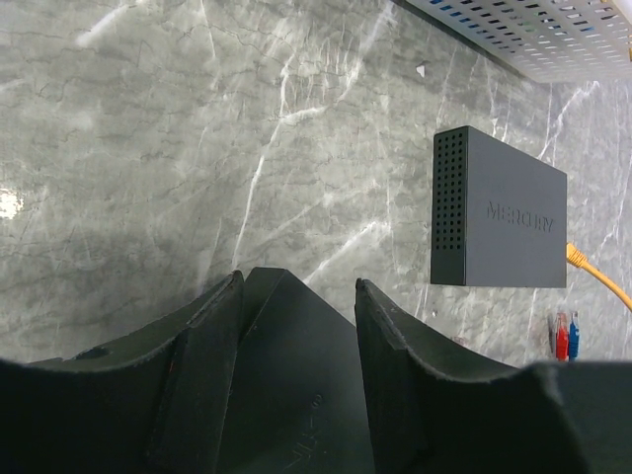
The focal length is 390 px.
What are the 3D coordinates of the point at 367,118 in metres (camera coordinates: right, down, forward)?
(0.030, -0.068, 0.218)

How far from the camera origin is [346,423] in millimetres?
168

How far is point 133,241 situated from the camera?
14.1cm

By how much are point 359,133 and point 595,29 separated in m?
0.16

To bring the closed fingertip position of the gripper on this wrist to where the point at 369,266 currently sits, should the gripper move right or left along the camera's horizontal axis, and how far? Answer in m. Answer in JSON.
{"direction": "right", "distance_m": 0.037}

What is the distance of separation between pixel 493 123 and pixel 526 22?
8.6 cm

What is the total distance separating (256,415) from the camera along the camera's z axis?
140mm

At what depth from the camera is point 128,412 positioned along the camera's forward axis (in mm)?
59

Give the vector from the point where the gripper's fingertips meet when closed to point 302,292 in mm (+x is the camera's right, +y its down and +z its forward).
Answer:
(1, 5, 16)

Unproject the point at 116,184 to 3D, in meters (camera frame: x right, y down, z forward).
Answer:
(-0.071, -0.020, 0.137)

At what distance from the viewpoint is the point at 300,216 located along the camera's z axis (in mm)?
187

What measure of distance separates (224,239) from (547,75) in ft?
1.03

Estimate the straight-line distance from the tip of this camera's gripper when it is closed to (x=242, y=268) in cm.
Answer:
3.2

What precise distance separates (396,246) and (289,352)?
104mm

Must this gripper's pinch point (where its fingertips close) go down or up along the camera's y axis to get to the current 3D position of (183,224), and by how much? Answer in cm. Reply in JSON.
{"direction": "up", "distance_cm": 2.4}

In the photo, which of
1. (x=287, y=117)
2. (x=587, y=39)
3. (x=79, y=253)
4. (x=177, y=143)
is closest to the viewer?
(x=79, y=253)

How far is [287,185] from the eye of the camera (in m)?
0.18

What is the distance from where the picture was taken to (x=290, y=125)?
18.5 centimetres

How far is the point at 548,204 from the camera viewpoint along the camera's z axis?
30.6 cm

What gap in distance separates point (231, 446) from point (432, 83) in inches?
9.50

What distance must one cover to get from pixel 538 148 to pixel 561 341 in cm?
18.2

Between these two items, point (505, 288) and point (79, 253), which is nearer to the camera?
point (79, 253)

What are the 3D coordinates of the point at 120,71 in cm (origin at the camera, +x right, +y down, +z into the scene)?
(-7.1, -6.1, 13.9)

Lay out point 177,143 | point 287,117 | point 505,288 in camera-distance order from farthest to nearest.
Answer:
point 505,288, point 287,117, point 177,143

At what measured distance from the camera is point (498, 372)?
61 millimetres

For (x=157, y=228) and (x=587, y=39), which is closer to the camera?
(x=157, y=228)

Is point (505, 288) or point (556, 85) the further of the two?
point (556, 85)
